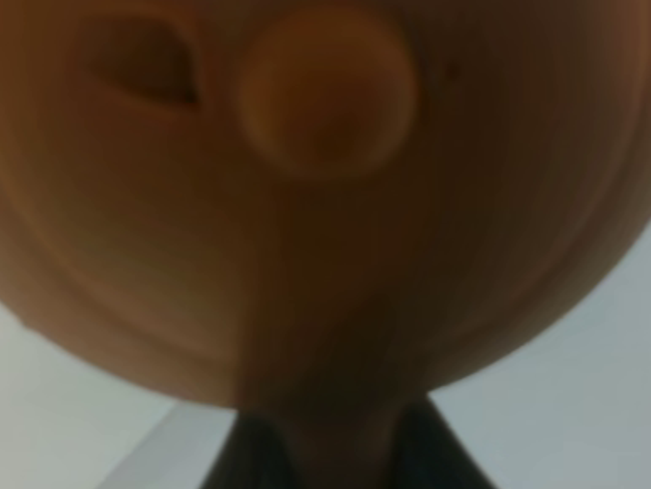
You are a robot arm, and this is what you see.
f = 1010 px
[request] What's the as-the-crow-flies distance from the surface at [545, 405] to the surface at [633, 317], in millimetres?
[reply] 44 millimetres
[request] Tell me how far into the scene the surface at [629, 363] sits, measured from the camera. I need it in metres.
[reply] 0.327 metres
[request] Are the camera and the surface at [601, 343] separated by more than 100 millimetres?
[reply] yes
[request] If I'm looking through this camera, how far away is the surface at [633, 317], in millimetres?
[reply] 325 millimetres
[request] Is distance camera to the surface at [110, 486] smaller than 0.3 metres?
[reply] no
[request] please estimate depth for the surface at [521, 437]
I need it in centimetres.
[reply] 35.4 centimetres
